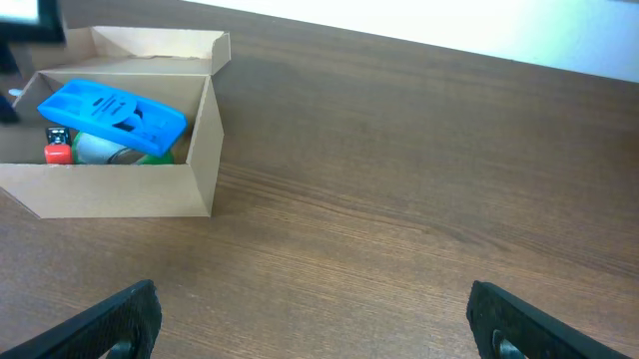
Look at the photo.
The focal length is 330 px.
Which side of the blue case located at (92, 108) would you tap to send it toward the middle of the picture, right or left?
Left.
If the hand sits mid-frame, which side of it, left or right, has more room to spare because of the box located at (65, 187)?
Right.
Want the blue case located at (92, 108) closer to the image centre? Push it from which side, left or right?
Left.
